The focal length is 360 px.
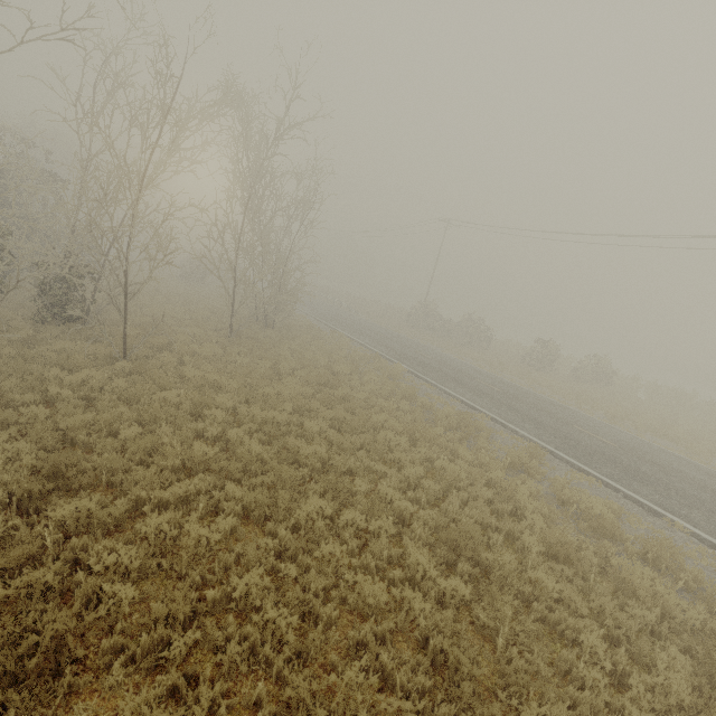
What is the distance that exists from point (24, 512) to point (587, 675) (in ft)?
28.5

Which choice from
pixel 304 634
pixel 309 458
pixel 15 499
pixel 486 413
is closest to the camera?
pixel 304 634

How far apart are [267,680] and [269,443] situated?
5.55 metres

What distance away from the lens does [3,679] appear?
11.3 feet

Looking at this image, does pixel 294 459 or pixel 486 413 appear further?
pixel 486 413

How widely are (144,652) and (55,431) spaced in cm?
589

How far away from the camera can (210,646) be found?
4.41m

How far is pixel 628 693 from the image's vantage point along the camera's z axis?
15.5 feet

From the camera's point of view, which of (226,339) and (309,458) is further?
(226,339)

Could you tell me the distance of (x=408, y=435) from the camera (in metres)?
11.2

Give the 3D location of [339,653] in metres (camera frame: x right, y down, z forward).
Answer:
(-0.24, 3.92, 4.75)

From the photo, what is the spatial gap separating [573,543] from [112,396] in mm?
11397

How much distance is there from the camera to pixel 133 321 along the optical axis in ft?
56.9

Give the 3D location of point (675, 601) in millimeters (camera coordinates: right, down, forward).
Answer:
(5547, 4256, 6262)

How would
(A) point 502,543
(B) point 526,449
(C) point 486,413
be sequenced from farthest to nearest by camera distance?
(C) point 486,413 → (B) point 526,449 → (A) point 502,543

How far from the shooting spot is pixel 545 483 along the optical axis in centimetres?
1037

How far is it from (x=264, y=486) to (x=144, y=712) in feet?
13.0

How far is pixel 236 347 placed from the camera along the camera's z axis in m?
16.4

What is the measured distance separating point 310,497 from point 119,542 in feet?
10.2

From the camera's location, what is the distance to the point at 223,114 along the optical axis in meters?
15.7

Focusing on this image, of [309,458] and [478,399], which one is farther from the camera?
[478,399]

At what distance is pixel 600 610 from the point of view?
599 centimetres
